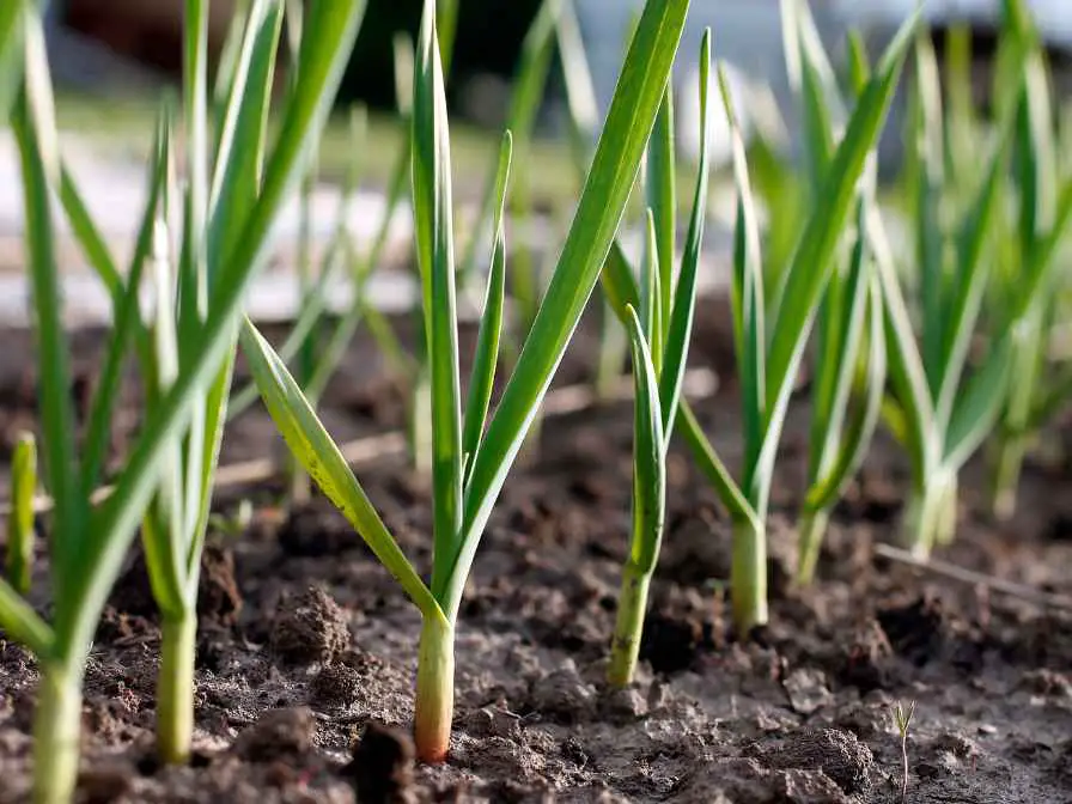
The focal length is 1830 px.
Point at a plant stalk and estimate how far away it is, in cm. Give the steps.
Position in the image: (176, 688)
Edges: (172, 763), (188, 609)
Span in the image = sqrt((188 - 172)**2 + (763 - 609)**2) = 155 px
Physical span ~ 3.8 cm
Distance = focal length * physical span / span in the image = 1830 * 3.8 / 155 = 44.9 cm
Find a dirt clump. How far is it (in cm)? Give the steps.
Position in the image: (310, 629)
Edges: (270, 647), (343, 613)
Span in the image = sqrt((343 - 270)**2 + (647 - 613)**2) = 81 px
Physical span ~ 2.5 cm
Distance = focal length * physical span / span in the image = 1830 * 2.5 / 81 = 56.5 cm
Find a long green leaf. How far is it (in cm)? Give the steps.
Position in the image: (46, 297)
Edges: (26, 14), (65, 579)
Span in the image = sqrt((65 - 26)**2 + (579 - 14)**2) = 566 px
Physical span ~ 12.7 cm
Distance = focal length * physical span / span in the image = 1830 * 12.7 / 566 = 41.1 cm
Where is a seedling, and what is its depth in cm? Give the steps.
Position in the image: (656, 394)
Edges: (622, 686), (708, 30)
Span in the image = sqrt((708 - 622)**2 + (686 - 30)**2) = 662 px
Physical span ~ 19.3 cm
Distance = focal length * physical span / span in the image = 1830 * 19.3 / 662 = 53.4 cm
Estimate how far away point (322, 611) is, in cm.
56.5
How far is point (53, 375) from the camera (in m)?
0.414
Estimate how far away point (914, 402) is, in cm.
69.5
